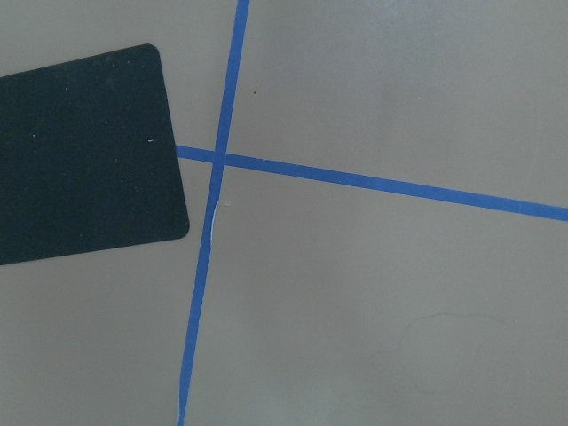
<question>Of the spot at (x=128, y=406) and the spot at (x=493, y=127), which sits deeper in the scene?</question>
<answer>The spot at (x=128, y=406)</answer>
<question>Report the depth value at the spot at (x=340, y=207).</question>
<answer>13.1 in</answer>
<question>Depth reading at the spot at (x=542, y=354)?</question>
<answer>12.8 in</answer>
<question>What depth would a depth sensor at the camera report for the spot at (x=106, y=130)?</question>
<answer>13.8 in</answer>
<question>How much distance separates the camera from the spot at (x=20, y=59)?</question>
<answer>14.1 in</answer>
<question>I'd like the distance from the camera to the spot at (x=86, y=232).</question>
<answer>14.2 in</answer>
